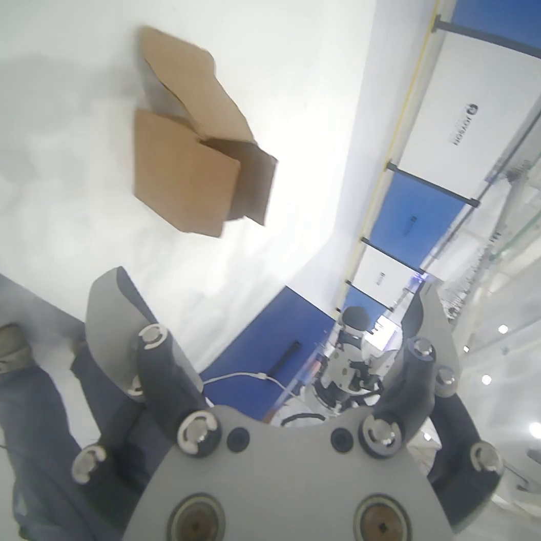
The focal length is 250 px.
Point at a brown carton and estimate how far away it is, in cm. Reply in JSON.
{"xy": [202, 171], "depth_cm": 19.7}
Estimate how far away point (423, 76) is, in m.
2.34
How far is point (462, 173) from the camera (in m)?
2.56
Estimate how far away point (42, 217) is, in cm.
19.3
